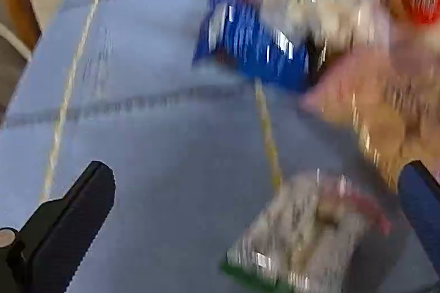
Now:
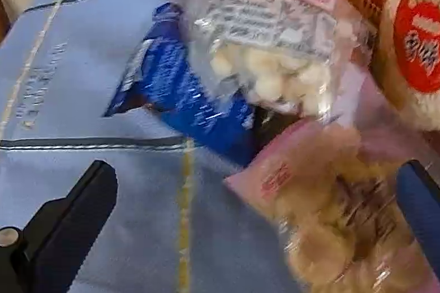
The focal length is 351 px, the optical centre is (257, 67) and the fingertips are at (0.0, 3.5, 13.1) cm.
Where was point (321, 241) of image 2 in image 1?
[383, 125]
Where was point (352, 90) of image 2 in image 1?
[383, 26]
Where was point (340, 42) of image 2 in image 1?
out of view
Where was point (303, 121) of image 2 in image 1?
[354, 48]
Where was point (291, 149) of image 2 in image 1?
[351, 67]
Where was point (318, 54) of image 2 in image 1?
[363, 0]
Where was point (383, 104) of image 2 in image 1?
[404, 35]
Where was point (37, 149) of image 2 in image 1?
[112, 113]
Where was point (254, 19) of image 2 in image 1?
out of view
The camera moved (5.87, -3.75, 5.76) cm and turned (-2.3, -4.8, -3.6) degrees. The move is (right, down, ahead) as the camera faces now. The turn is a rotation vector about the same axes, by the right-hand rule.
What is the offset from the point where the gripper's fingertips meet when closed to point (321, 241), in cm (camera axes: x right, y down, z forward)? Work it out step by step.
In image 1: (383, 125)
Lens distortion: too large to triangulate
Estimated depth ≈ 11.7 cm
Right of the camera ≈ 2.4 cm
Down from the camera ≈ 6.4 cm
Offset = (right, down, depth) - fingertips = (2.4, 6.4, 11.7) - (0.0, 3.5, 13.1) = (2.4, 2.9, -1.4) cm
Would closing now pinch that exact spot? no
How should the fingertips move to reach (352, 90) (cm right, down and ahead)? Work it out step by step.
In image 1: (383, 26)
Lens distortion: small
Corrected for the turn = (383, 26) rotated by (2.3, 4.8, 3.6) degrees = (421, 19)
Shift in y = 19 - 90 = -71 px
Pixels from centre = 19 - 67 = -48 px
Depth = (focal length · move down - pixels from centre · move ahead) / shift = (351 · (-3.75) - (-48) · 5.76) / (-71) = (-1316.25 - (-276.48)) / (-71) = -1039.77 / (-71) = 14.6 cm
Right of the camera ≈ 4.1 cm
Down from the camera ≈ 1.0 cm
Offset = (right, down, depth) - fingertips = (4.1, 1.0, 14.6) - (0.0, 3.5, 13.1) = (4.1, -2.5, 1.5) cm
Would closing now pinch that exact spot? no
